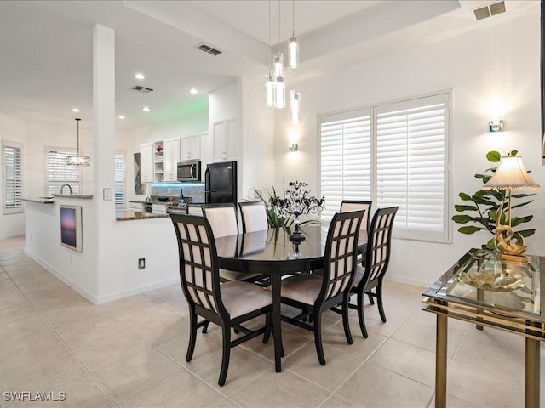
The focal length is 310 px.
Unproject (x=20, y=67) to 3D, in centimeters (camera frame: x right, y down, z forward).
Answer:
(-359, -195, 436)

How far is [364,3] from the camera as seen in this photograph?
3.39 m

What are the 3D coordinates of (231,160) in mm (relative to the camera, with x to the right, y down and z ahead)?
(-670, -712, 4965)

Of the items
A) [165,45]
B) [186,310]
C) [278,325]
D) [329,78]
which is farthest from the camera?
[329,78]

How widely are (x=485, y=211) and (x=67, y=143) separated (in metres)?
9.30

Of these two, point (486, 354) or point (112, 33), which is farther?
point (112, 33)

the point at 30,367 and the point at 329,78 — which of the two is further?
the point at 329,78

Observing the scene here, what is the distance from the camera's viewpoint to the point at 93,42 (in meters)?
3.28

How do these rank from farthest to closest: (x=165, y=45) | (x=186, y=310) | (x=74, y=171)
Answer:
(x=74, y=171) → (x=165, y=45) → (x=186, y=310)

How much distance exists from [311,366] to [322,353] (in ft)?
0.38

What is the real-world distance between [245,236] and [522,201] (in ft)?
9.23

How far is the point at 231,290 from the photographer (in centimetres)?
222

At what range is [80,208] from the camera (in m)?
3.46

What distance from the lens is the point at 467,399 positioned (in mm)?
1765

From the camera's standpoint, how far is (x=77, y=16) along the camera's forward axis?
9.82ft

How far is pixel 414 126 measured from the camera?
380 cm

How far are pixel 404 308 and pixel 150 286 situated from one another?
2.85 meters

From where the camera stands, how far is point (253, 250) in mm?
2279

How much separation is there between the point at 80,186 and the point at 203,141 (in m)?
4.59

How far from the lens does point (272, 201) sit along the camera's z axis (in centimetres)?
287

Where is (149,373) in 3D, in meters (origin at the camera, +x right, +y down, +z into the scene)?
(-0.81, 1.12, 2.01)

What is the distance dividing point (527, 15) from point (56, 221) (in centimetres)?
599
